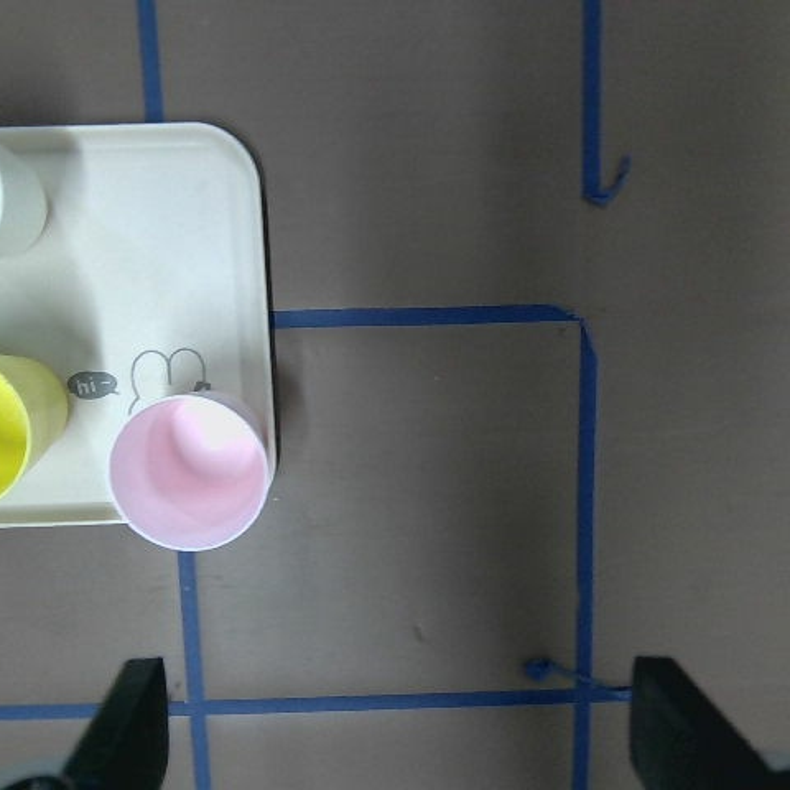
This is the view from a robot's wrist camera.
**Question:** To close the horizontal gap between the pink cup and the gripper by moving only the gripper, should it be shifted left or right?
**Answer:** left

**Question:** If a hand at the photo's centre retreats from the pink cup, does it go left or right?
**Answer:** right

